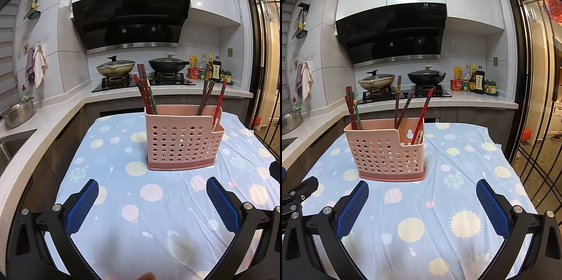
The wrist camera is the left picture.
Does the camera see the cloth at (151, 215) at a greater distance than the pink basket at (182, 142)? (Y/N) N
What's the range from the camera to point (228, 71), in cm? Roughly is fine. 93 cm
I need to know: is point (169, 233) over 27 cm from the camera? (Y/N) N
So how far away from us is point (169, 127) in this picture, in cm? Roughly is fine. 25 cm
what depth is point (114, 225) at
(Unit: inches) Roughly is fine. 8 in
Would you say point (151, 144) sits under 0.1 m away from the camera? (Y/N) N
